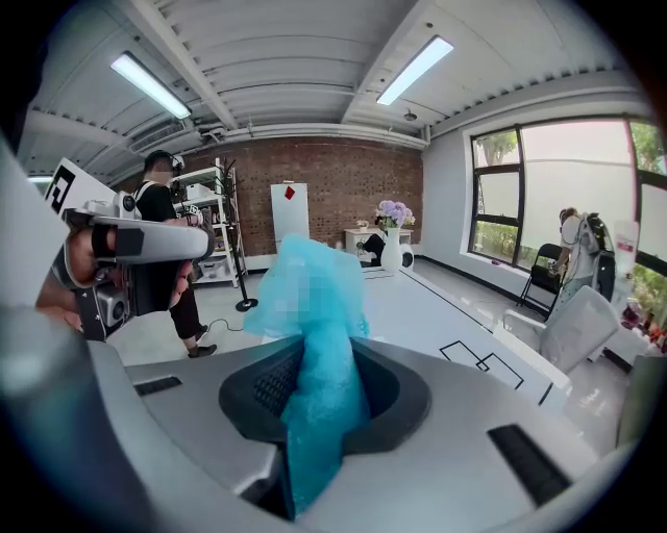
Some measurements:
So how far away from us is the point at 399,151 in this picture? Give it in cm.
281.6 cm
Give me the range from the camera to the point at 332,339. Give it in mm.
79 mm
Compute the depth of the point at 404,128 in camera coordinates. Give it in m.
2.561 m
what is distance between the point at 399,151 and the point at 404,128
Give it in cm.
53.4 cm
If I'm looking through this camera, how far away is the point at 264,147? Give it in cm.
238.1 cm
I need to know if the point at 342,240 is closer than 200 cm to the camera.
no
